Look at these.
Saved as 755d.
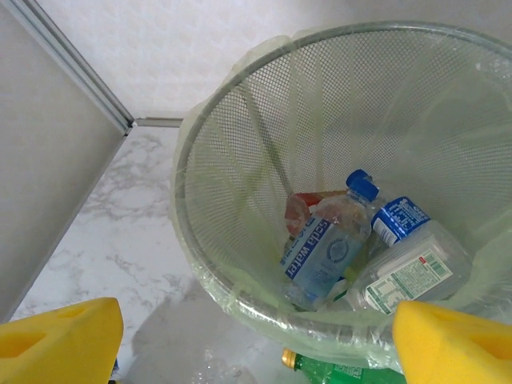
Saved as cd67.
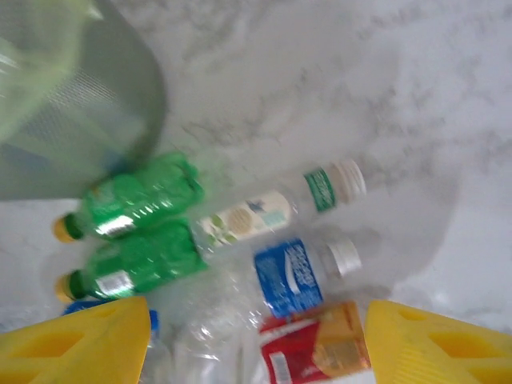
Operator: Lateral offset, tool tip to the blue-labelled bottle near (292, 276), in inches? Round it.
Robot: 1 in right
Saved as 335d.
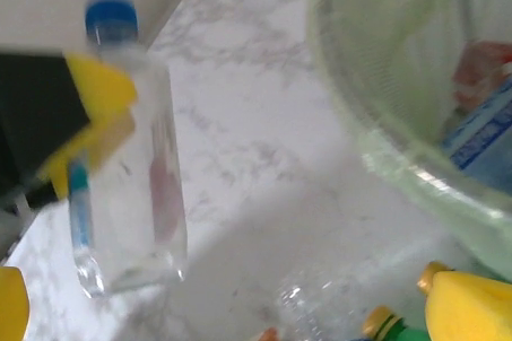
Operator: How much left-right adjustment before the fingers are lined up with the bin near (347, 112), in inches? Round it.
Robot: 2 in right
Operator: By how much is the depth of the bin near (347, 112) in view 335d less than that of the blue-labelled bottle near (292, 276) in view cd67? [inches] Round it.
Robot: 3 in
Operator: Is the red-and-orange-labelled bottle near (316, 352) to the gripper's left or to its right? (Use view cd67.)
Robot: right
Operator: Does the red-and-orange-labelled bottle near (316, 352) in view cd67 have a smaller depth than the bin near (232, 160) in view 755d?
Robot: yes
